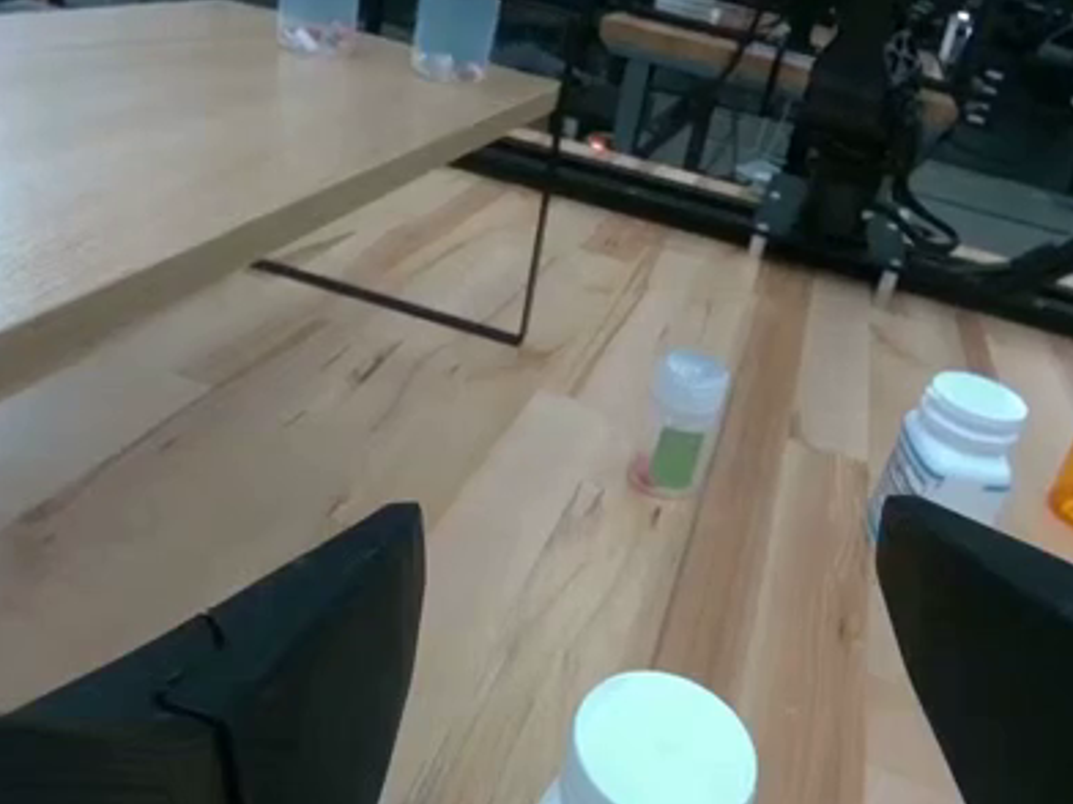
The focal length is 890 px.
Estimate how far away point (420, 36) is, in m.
0.381
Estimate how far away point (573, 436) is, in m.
0.440
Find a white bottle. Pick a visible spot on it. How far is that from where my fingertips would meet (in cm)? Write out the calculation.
Where the fingertips would meet: pixel (652, 543), depth ≈ 11.0 cm
White bottle: pixel (948, 469), depth ≈ 35.7 cm
Forward = object depth - fingertip depth = 35.7 - 11.0 = 24.7 cm
Right of the fingertips ≈ 14.3 cm
Down from the fingertips ≈ 1.3 cm
Distance = sqrt(forward^2 + right^2 + down^2) = sqrt(24.7^2 + 14.3^2 + 1.3^2) = 28.6 cm
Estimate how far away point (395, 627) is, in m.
0.093
